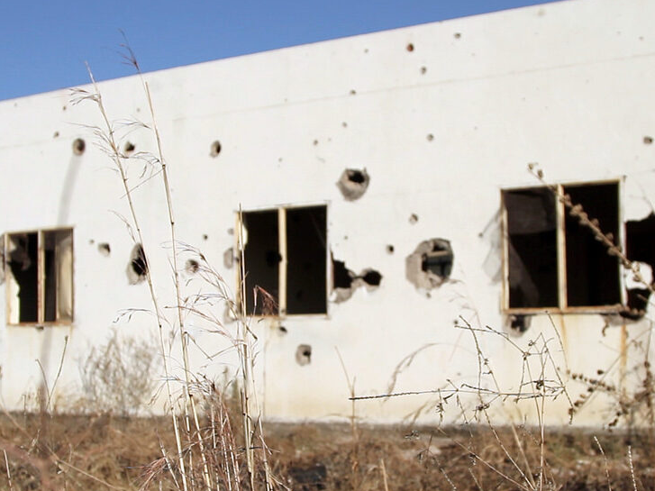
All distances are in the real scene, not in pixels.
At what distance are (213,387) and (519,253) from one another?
495 cm

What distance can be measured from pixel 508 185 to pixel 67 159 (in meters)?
4.53

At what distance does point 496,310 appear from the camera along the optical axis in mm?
6339

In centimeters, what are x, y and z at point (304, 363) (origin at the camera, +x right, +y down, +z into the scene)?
(-19, 98, 709)

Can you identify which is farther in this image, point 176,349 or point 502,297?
point 176,349

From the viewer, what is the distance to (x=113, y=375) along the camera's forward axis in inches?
317

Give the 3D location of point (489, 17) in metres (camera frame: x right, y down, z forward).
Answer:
(1.26, -1.78, 6.56)

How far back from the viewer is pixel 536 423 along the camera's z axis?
20.4 ft

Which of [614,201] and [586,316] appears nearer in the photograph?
[586,316]

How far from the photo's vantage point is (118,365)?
803 cm

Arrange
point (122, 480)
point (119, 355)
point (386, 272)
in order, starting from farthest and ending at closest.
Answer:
1. point (119, 355)
2. point (386, 272)
3. point (122, 480)

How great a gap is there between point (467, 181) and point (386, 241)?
2.65ft

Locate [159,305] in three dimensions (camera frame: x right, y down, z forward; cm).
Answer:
(-147, 53, 754)

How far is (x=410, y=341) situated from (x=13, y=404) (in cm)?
448

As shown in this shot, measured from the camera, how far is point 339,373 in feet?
22.8

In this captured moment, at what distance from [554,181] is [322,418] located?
8.71 feet

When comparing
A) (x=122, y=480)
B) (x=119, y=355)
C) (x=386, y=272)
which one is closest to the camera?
(x=122, y=480)

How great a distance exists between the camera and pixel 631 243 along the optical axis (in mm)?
8618

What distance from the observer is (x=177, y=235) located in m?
7.75

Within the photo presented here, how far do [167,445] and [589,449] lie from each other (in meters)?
2.86

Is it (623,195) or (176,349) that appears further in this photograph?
(176,349)

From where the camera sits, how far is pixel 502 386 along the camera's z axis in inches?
246

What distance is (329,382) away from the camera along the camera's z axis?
6.95m
